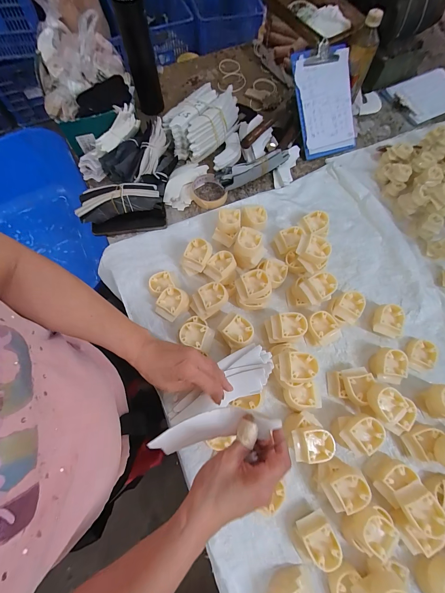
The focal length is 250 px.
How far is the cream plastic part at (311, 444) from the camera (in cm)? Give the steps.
Edge pixels: (293, 446), (335, 446)
True span ≈ 6.7 cm
Span in the image = 335 - 293 = 42 px
Depth = focal length · true span / span in the image = 250 · 6.7 / 42 = 39.9 cm
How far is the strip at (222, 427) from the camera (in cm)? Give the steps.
Edge pixels: (147, 445), (281, 423)
True span ≈ 15.9 cm
Span in the image = √((281 - 147)² + (445 - 423)²) = 136 px
Depth = focal length · true span / span in the image = 250 · 15.9 / 136 = 29.2 cm
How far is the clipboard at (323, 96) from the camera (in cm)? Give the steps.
Edge pixels: (310, 49), (324, 156)
True span ≈ 27.5 cm
Span in the image = √((324 - 310)² + (156 - 49)²) = 108 px
Depth = focal length · true span / span in the image = 250 · 27.5 / 108 = 63.7 cm
